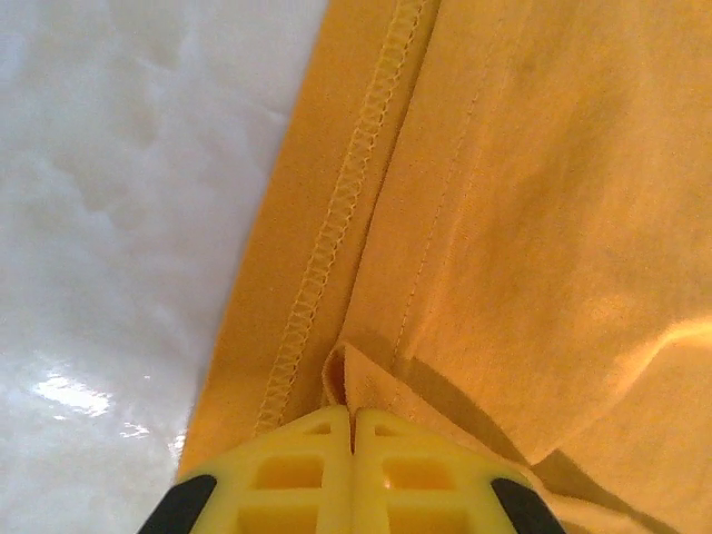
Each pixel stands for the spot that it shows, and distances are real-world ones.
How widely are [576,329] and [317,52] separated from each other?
93 millimetres

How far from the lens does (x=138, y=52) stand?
0.296 ft

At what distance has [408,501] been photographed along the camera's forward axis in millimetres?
59

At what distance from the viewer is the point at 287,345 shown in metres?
0.105

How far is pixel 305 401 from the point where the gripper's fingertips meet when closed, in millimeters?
18

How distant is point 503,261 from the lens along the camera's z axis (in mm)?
111

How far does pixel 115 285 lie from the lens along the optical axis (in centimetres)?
9.7

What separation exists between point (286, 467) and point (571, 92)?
106mm

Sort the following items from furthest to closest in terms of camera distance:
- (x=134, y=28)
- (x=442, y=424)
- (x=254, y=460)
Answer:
1. (x=442, y=424)
2. (x=134, y=28)
3. (x=254, y=460)

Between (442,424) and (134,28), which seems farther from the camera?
(442,424)

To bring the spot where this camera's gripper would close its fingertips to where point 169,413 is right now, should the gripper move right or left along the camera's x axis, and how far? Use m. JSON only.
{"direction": "left", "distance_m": 0.044}

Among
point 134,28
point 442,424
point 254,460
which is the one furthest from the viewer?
point 442,424

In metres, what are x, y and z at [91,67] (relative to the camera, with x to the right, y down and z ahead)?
(-0.053, -0.042, 0.089)

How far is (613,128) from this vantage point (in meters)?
0.109

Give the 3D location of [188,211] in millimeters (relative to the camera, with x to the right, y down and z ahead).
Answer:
(-36, -13, 98)

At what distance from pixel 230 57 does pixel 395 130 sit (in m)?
0.040

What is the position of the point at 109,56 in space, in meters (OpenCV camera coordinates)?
(-0.049, -0.044, 0.089)

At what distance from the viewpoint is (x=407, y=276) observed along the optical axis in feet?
0.350

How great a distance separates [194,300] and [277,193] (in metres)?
0.032

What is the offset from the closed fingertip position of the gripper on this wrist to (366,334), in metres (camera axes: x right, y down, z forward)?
(0.004, -0.019, 0.013)

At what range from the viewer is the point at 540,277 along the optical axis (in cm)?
11.1

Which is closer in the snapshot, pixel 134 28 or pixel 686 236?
pixel 134 28

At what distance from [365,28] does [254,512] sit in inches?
3.80

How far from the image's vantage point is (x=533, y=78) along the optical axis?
4.16 inches

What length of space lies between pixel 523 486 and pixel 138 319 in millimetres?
85

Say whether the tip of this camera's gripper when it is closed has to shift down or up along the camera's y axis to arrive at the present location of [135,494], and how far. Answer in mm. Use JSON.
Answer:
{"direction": "down", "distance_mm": 21}
